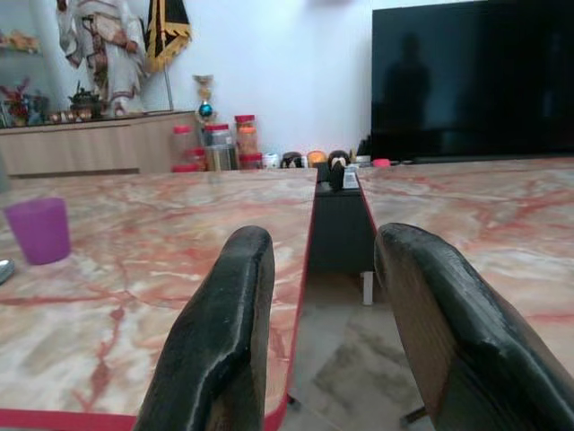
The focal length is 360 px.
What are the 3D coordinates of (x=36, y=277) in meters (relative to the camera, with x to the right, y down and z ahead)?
(-0.324, 0.088, 0.470)

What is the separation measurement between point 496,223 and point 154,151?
1181 mm

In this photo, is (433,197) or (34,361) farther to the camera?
(433,197)

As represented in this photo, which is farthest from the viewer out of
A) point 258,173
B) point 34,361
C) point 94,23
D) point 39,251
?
point 94,23

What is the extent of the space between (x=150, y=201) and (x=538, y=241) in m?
0.72

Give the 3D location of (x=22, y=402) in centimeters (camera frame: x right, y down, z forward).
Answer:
(-19.4, 14.4, 26.8)

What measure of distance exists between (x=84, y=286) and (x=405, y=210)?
50.1cm

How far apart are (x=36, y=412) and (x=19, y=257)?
367 millimetres

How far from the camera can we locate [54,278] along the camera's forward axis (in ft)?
1.51

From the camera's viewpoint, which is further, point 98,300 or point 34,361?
point 98,300

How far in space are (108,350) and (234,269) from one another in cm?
30.4

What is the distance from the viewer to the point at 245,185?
899mm

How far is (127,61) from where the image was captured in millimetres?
1523

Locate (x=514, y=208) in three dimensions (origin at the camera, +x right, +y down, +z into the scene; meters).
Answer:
(0.383, -0.002, 0.590)

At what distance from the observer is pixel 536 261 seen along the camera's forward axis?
0.41m

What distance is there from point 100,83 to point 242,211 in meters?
1.21

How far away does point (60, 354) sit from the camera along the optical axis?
317 mm

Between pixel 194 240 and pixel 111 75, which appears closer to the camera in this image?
pixel 194 240

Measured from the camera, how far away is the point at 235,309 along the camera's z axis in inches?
2.45

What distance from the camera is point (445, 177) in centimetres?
83.8

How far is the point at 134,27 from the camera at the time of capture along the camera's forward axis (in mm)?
1511

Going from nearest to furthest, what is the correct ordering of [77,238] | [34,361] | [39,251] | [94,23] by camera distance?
[34,361] → [39,251] → [77,238] → [94,23]

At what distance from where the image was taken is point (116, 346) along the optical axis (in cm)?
32.2
